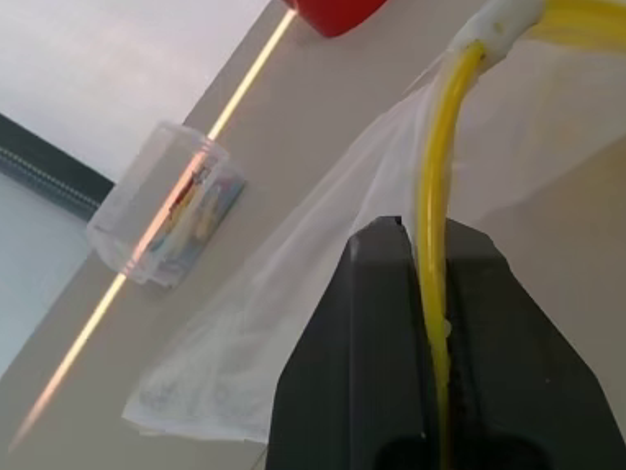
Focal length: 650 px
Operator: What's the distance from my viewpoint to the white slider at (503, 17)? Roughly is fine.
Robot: 8 cm
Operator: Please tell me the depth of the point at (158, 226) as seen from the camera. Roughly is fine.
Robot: 43 cm
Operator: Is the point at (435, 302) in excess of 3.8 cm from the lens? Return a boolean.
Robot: true
